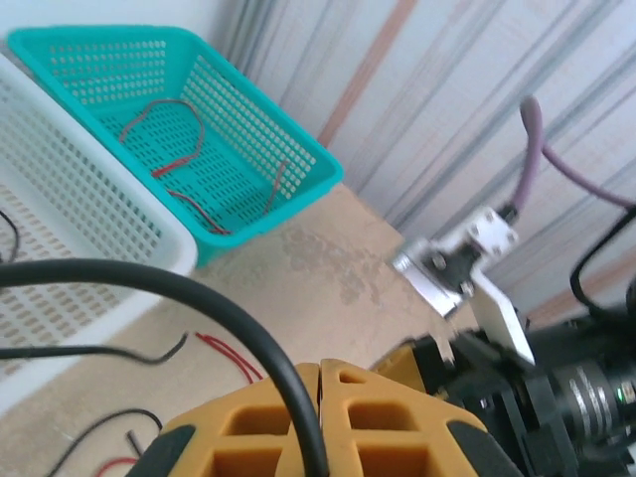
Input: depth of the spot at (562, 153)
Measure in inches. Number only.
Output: 22.8
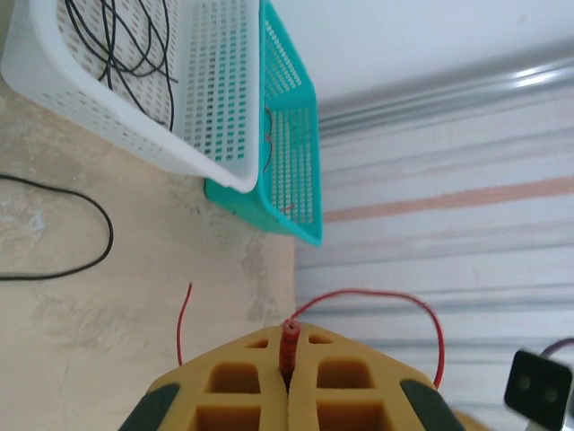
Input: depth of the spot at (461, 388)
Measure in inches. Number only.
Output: 26.3
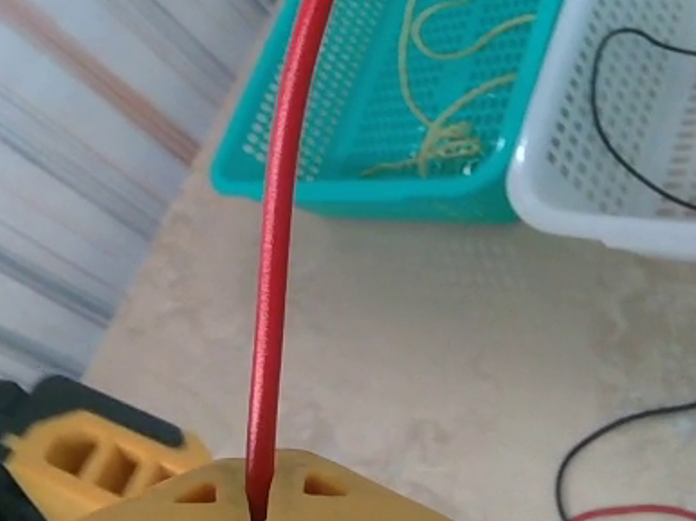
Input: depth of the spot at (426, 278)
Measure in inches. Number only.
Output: 21.5
